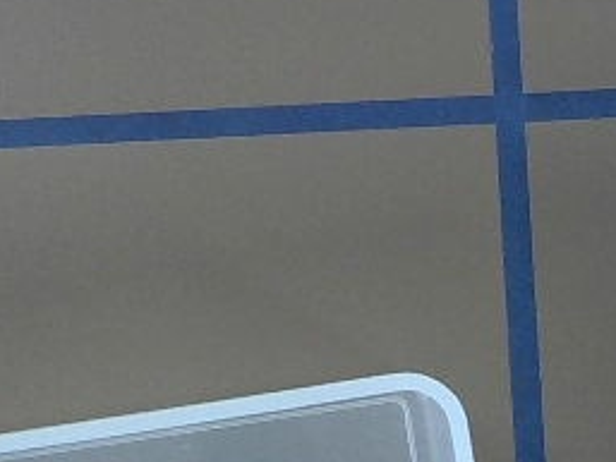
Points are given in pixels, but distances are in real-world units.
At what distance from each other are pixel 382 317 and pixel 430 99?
7.5 centimetres

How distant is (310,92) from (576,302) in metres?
0.114

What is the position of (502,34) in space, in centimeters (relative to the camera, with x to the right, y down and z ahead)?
(6.6, -6.7, 37.4)

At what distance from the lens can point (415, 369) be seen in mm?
372

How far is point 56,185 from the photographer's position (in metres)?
0.387

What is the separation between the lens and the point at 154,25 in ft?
1.264

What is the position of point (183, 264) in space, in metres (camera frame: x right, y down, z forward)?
(-0.042, 0.011, 0.381)

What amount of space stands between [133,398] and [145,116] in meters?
0.096

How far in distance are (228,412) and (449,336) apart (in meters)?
0.115

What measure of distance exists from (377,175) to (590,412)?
0.105 metres

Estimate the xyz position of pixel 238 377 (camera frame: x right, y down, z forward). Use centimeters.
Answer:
(-2.3, 4.9, 37.8)

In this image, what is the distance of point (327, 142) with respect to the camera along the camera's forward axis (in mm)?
378

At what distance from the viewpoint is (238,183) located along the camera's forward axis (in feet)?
1.249

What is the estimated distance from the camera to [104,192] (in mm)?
385

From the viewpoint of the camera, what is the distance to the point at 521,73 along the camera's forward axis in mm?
373

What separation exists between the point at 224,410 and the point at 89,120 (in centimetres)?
14.6

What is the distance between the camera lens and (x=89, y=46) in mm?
387

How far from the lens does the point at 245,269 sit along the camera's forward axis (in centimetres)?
37.9
